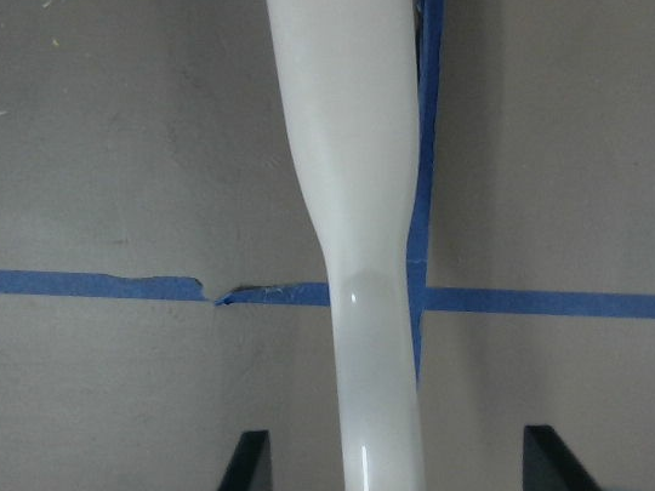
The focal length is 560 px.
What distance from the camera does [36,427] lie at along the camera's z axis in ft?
0.812

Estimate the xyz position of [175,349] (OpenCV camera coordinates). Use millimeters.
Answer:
(-62, 43, 234)

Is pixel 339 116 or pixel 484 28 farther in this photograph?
pixel 484 28

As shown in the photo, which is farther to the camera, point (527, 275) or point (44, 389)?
point (44, 389)

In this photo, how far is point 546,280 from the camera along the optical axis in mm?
215

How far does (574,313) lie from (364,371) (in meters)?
0.105

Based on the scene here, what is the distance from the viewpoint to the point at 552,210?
20.8 cm

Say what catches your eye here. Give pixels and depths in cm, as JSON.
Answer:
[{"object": "brush handle", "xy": [351, 140], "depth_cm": 15.5}]

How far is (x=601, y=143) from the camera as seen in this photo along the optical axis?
7.92 inches

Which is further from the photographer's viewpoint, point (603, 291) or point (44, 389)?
point (44, 389)

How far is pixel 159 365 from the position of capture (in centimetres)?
23.6

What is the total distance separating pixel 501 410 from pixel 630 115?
0.125 meters

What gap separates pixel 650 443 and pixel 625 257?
0.084 m

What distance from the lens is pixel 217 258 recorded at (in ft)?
0.730

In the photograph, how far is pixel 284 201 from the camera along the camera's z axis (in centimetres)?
21.5

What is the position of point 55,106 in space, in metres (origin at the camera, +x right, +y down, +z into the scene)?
(-0.100, -0.051, 0.212)

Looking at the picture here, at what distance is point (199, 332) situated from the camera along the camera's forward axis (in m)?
0.231

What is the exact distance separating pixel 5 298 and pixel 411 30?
7.50 inches
